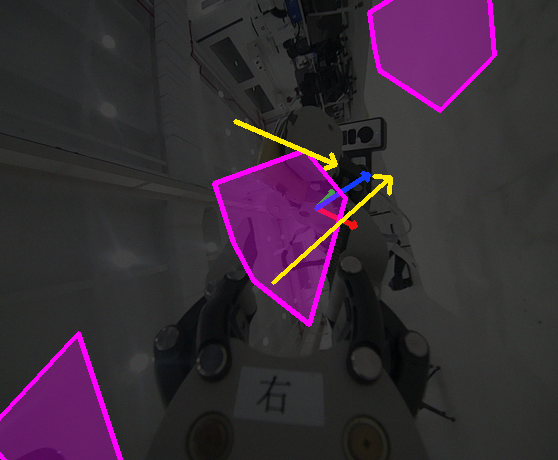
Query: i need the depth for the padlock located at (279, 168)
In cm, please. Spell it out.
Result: Fourteen centimetres.
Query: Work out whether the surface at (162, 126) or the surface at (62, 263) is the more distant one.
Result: The surface at (162, 126).
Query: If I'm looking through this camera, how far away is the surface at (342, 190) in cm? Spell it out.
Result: Eighteen centimetres.
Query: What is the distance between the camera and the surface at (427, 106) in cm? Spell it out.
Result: Twenty-nine centimetres.
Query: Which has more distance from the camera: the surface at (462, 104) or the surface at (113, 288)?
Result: The surface at (113, 288).
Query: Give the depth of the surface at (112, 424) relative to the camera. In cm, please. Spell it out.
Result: Two hundred fifty centimetres.
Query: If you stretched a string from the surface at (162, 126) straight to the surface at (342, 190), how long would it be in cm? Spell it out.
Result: Four hundred ninety-five centimetres.
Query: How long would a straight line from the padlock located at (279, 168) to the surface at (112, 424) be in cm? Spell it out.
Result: Four hundred forty-two centimetres.
